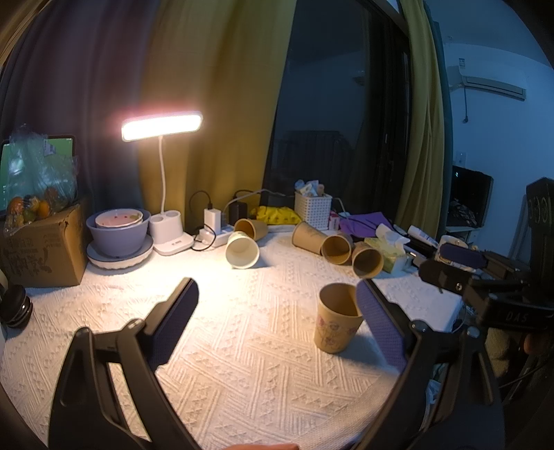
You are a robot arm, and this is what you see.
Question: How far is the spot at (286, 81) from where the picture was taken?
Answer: about 0.772 meters

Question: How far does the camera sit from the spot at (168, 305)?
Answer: about 0.082 meters

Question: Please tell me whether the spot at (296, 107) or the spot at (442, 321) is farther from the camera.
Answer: the spot at (296, 107)

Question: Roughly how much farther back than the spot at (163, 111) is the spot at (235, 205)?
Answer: about 0.200 meters

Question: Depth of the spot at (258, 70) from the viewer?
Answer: about 0.458 meters

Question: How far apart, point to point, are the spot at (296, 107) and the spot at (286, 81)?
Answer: about 0.132 meters

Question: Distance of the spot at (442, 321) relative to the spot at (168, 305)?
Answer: about 0.452 meters

